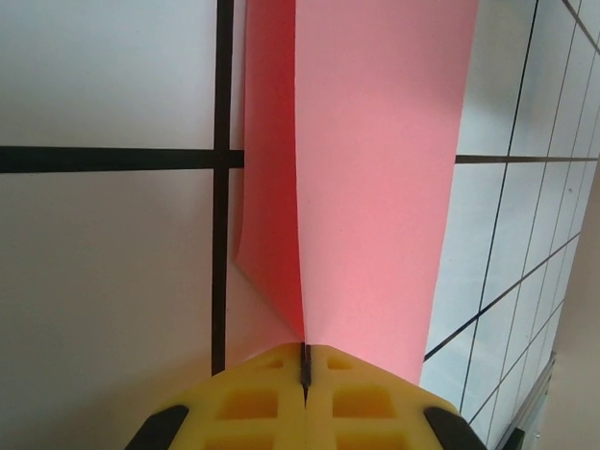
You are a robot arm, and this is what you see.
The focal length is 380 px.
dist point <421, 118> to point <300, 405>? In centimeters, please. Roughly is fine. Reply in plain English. A straight line from point <421, 118> to point <300, 405> would be 11 centimeters long.
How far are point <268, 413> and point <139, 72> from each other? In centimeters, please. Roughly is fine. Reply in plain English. The estimated distance from point <139, 72> to point <268, 413> is 7 centimeters.
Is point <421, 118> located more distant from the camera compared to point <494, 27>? no
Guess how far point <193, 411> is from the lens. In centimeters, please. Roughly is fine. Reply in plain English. Point <193, 411> sits 6 centimeters from the camera.
